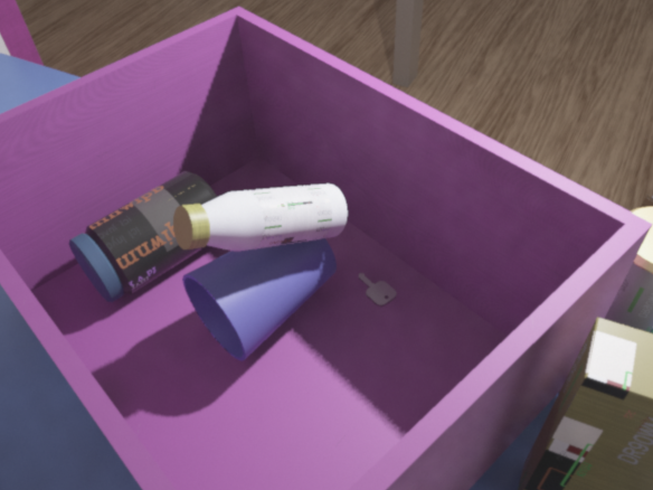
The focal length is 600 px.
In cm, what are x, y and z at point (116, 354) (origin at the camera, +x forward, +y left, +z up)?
(50.3, 17.8, -9.2)

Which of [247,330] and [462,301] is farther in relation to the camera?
[462,301]

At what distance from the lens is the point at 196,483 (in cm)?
42.7

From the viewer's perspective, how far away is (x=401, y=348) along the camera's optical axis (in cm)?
49.6

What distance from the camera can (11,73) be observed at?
82.3cm

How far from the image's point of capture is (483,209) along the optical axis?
0.44 metres

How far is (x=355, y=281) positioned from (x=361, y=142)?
125 millimetres

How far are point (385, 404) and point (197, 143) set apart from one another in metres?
0.32

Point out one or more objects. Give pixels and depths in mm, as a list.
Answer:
- jar (138, 237): 507 mm
- cup (256, 290): 453 mm

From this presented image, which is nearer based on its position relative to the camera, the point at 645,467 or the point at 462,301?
the point at 645,467

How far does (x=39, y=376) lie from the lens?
1.624 ft

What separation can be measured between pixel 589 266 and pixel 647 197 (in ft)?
4.60

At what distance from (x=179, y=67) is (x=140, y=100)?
4.6cm

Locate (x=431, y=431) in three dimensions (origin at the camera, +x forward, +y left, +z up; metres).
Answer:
(0.272, -0.047, -0.084)

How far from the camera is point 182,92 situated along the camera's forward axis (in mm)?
553

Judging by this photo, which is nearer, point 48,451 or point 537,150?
point 48,451

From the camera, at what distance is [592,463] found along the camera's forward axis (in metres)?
0.33

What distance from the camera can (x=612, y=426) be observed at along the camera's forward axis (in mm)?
295
